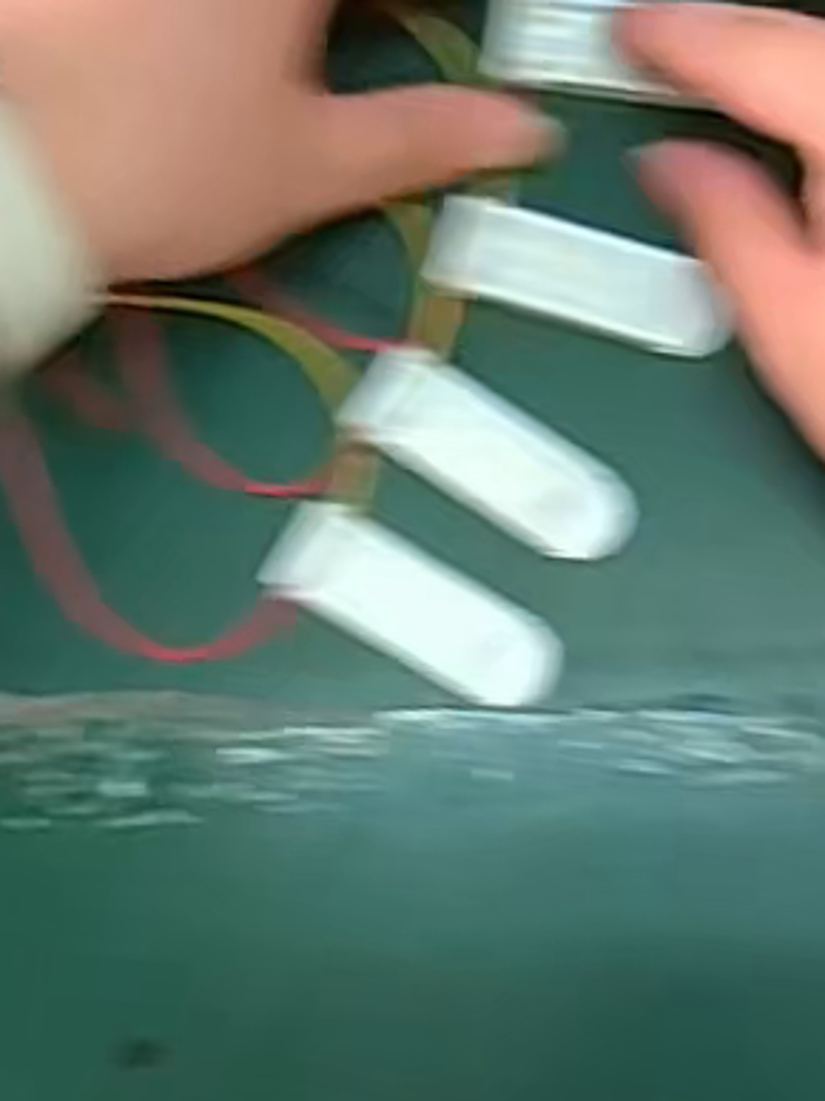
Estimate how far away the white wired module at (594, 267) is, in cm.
34.3
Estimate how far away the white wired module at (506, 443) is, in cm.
33.9
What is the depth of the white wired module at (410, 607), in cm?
33.6
